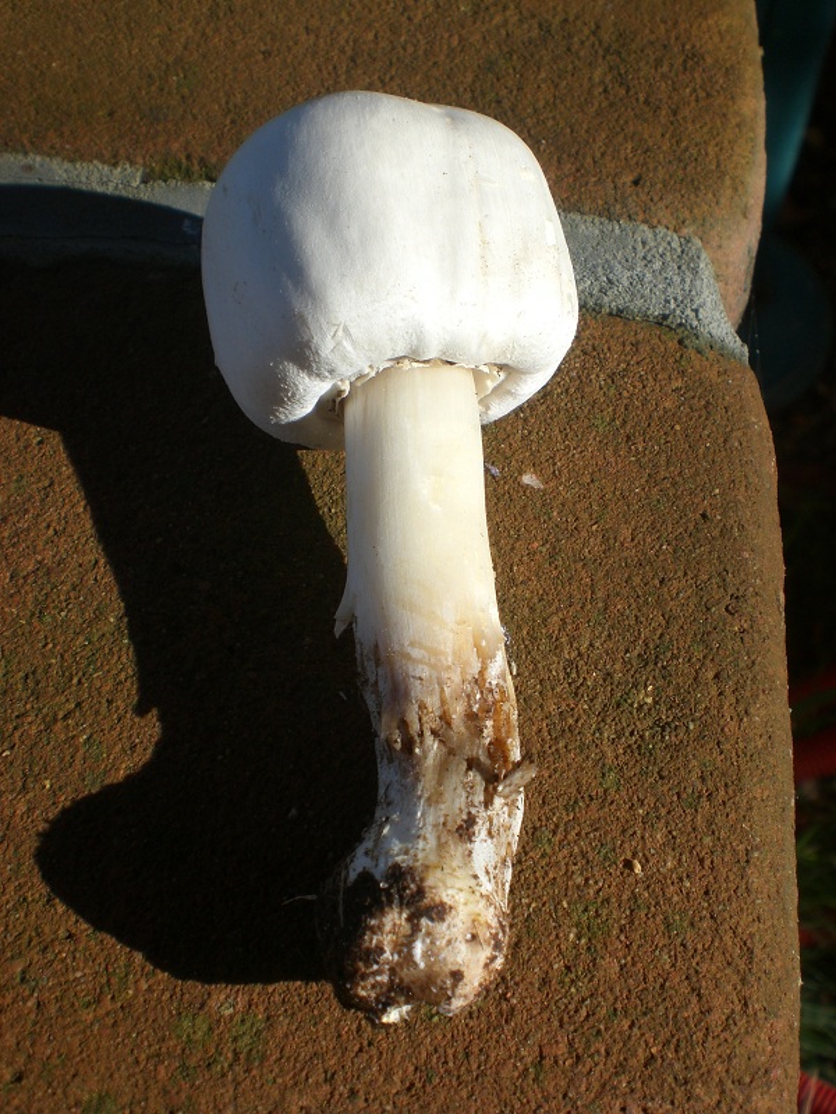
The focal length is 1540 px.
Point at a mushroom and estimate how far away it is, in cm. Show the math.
Location: (404, 378)
Endpoints: (376, 99), (446, 1012)
Apparent span = √((446 - 376)² + (1012 - 99)²) = 916 px
True span ≈ 13.3 cm
Distance from the camera = focal length · true span / apparent span = 1540 · 13.3 / 916 = 22.4 cm
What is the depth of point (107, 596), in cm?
24.4
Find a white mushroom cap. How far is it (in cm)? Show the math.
Location: (381, 260)
Endpoints: (205, 282), (562, 237)
Apparent span = √((562 - 205)² + (282 - 237)²) = 360 px
True span ≈ 5.2 cm
Distance from the camera = focal length · true span / apparent span = 1540 · 5.2 / 360 = 22.2 cm
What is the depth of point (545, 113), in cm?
28.1
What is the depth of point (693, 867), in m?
0.234
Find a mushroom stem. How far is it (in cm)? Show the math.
Location: (427, 702)
Endpoints: (421, 367), (438, 1008)
Apparent span = √((438 - 421)² + (1008 - 367)²) = 641 px
True span ≈ 9.4 cm
Distance from the camera = focal length · true span / apparent span = 1540 · 9.4 / 641 = 22.6 cm
